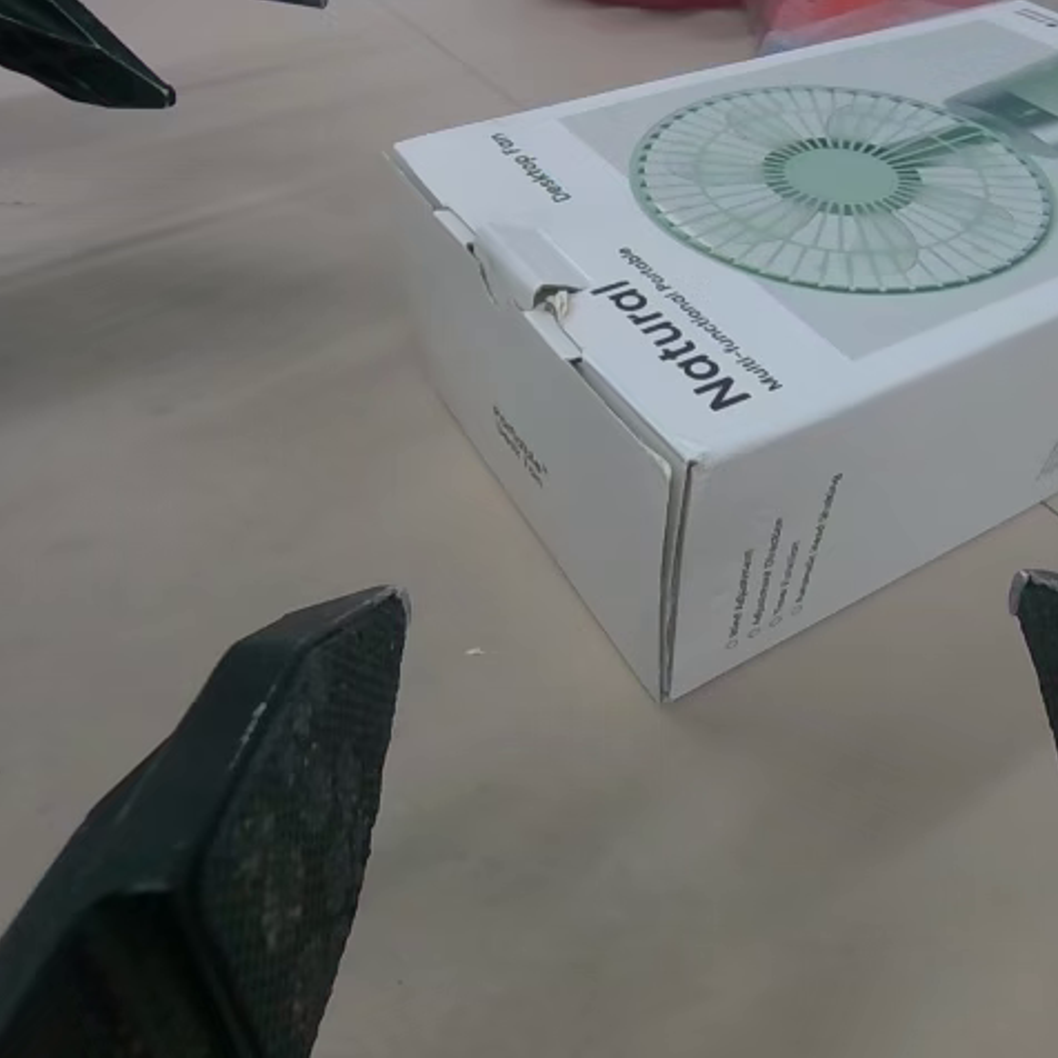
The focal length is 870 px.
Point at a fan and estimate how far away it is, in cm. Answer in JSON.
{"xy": [834, 190], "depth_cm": 22.7}
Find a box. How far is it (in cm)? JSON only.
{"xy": [776, 323], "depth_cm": 18.7}
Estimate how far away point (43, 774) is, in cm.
19.8
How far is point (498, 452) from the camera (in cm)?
25.3
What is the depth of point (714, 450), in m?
0.161
